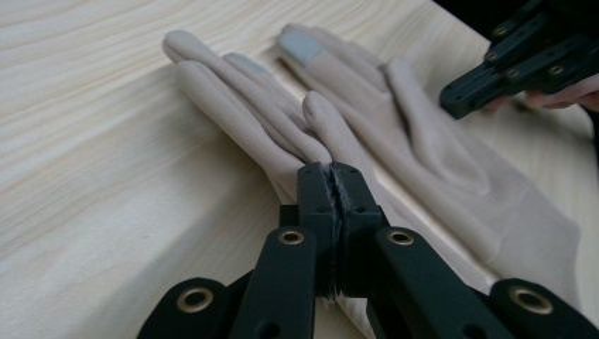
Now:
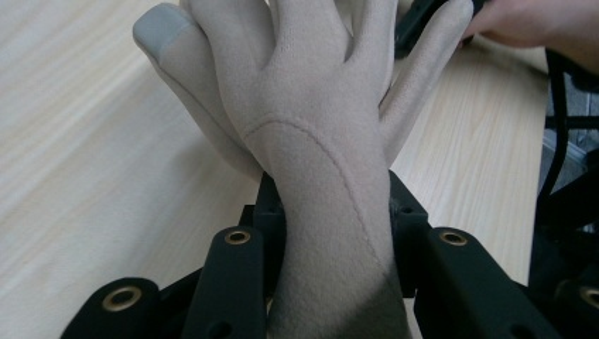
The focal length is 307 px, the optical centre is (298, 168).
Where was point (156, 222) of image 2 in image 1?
[197, 222]
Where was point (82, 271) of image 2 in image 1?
[96, 268]
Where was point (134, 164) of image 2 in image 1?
[182, 152]
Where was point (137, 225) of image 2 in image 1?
[175, 221]
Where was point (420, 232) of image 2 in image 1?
on the gripper
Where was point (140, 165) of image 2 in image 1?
[188, 155]
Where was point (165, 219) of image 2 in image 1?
[209, 221]
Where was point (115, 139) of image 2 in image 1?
[164, 121]
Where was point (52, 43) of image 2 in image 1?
[118, 19]
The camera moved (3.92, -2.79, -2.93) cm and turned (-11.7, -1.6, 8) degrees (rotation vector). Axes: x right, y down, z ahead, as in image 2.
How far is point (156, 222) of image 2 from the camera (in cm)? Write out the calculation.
In image 1: (197, 222)
Lens distortion: small
Without the rotation = (197, 222) rotated by (11.7, 1.6, -8) degrees = (212, 171)
Disparity in x = 212 - 156 = 56 px
Pixels from centre = 212 - 298 = -86 px
Depth = (focal length * move right - pixels from centre * move ahead) / disparity = (307 * 3.92 - (-86) * (-2.93)) / 56 = (1203.44 - 251.98) / 56 = 951.46 / 56 = 17.0 cm
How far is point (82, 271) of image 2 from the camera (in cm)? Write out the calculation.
In image 1: (96, 268)
Lens distortion: small
Without the rotation = (96, 268) rotated by (11.7, 1.6, -8) degrees = (128, 226)
Disparity in x = 128 - 82 = 46 px
Pixels from centre = 128 - 298 = -170 px
Depth = (focal length * move right - pixels from centre * move ahead) / disparity = (307 * 3.92 - (-170) * (-2.93)) / 46 = (1203.44 - 498.1) / 46 = 705.34 / 46 = 15.3 cm
